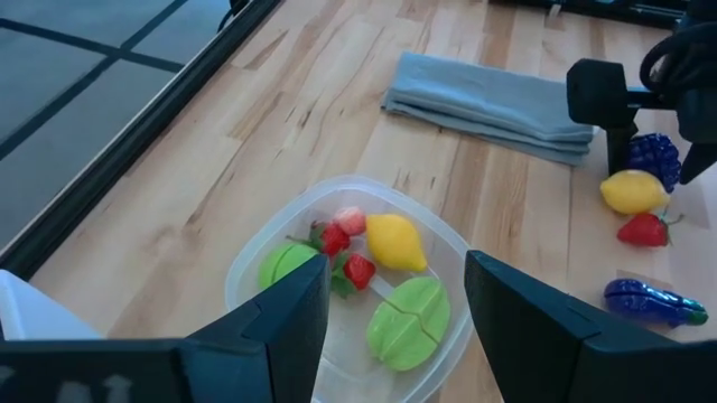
Q: Trading the positions of the red toy strawberry at <643, 233> and the yellow lemon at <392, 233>, which of them, the yellow lemon or the red toy strawberry at <643, 233>, moves to the right?
A: the yellow lemon
Q: Moving the red toy strawberry at <643, 233> only sideways to close the gap with the yellow lemon, does it go left or right?
A: left
